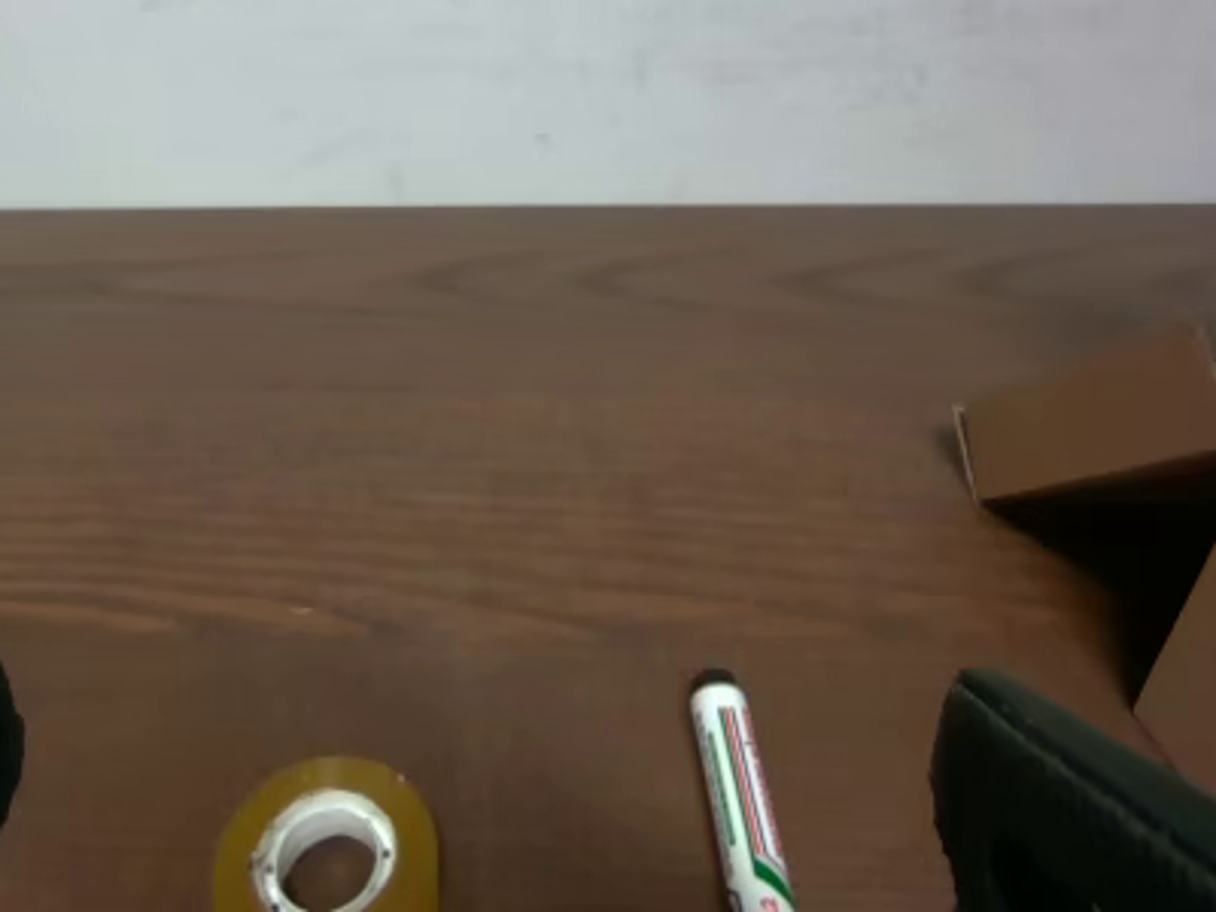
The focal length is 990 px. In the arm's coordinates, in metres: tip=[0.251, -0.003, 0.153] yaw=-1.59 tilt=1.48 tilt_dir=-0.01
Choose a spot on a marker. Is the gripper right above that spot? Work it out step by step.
Marker: pixel (718, 709)
Spot straight below the gripper: below the picture
Error right in the picture ≈ 0.067 m
Error up in the picture ≈ 0.121 m
Picture right, in the arm's axes = (cos(yaw), sin(yaw)) = (cos(-1.59), sin(-1.59)) = (-0.019, -1.000)
Picture up, in the arm's axes = (-sin(yaw), cos(yaw)) = (1.000, -0.019)
Move = error right × picture right + error up × picture up = 0.067 × (-0.019, -1.000) + 0.121 × (1.000, -0.019) = (0.120, -0.069) m
Target = tip + move = (0.251, -0.003) + (0.120, -0.069) = (0.371, -0.072) m
Length of the move = √(0.120² + (-0.069)²) = 0.138 m
Lined up (within 0.02 m)? 0.138 ≥ 0.02, so no
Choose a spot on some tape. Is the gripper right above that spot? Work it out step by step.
Tape: pixel (332, 794)
Spot straight below the gripper: below the picture
Error right in the picture ≈ -0.037 m
Error up in the picture ≈ 0.093 m
Picture right, in the arm's axes = (cos(yaw), sin(yaw)) = (cos(-1.59), sin(-1.59)) = (-0.019, -1.000)
Picture up, in the arm's axes = (-sin(yaw), cos(yaw)) = (1.000, -0.019)
Move = error right × picture right + error up × picture up = -0.037 × (-0.019, -1.000) + 0.093 × (1.000, -0.019) = (0.094, 0.035) m
Target = tip + move = (0.251, -0.003) + (0.094, 0.035) = (0.345, 0.032) m
Length of the move = √(0.094² + 0.035²) = 0.100 m
Lined up (within 0.02 m)? 0.100 ≥ 0.02, so no
